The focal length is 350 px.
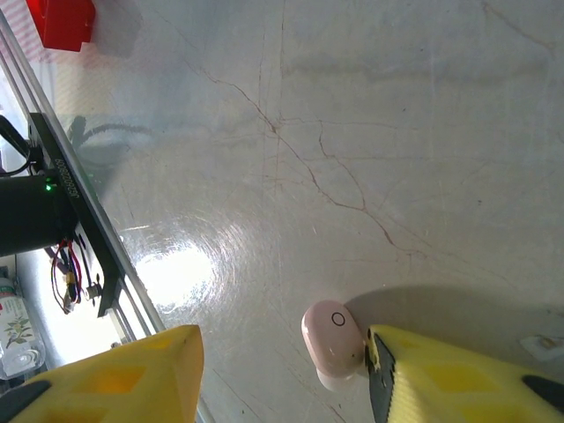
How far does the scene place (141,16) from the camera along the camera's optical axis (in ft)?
0.526

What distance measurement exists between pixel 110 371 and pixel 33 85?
1.182ft

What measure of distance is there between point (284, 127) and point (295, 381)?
0.302 ft

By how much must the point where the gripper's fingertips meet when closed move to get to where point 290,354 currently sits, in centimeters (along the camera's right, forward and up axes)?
(0.3, 3.5, -1.8)

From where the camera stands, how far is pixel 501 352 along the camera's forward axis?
0.249ft

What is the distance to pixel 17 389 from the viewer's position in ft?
0.205

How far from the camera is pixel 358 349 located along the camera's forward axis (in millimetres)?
95

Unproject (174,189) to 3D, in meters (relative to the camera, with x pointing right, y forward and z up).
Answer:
(-0.050, 0.168, 0.011)

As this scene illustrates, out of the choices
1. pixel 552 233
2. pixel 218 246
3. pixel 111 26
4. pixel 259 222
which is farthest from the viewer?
pixel 111 26

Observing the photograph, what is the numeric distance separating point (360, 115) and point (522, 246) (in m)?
0.047

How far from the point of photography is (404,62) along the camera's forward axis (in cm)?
7.9

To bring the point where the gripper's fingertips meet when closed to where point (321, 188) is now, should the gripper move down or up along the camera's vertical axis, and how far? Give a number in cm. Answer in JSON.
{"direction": "up", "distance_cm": 4.2}

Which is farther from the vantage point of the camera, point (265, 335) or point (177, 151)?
point (177, 151)

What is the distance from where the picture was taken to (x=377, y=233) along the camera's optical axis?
0.093m

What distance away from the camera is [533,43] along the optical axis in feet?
0.205

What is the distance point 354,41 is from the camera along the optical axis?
3.43 inches

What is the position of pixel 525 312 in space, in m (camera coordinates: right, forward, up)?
(0.051, 0.071, -0.021)

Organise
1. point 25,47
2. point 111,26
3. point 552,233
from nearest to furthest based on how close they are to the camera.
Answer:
point 552,233
point 111,26
point 25,47

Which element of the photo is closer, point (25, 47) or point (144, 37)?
point (144, 37)

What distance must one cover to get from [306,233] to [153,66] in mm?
112

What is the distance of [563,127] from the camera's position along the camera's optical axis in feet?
0.203

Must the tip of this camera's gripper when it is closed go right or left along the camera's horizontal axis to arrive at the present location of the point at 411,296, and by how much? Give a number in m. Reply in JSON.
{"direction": "right", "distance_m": 0.033}

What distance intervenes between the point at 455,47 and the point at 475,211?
0.035m

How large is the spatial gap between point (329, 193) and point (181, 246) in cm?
9.8

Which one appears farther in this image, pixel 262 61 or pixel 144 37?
pixel 144 37

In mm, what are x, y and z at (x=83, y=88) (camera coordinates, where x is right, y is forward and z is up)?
(-132, 233, 84)

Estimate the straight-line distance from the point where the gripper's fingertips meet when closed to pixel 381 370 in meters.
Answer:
0.026
